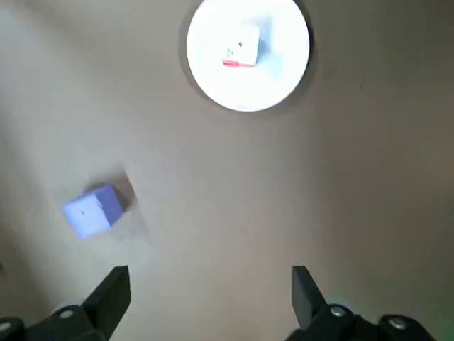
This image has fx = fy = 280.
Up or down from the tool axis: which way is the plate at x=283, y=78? up
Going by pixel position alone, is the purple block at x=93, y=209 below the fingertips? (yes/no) no
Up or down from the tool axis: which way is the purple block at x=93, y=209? down
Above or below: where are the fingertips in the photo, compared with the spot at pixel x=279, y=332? above
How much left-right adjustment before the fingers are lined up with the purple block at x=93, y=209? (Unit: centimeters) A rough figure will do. left: 20 cm
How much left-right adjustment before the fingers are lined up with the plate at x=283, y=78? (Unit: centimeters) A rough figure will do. right: 9 cm
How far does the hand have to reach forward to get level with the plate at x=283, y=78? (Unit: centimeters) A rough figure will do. 29 cm
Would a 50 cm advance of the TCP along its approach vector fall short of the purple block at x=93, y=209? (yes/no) no
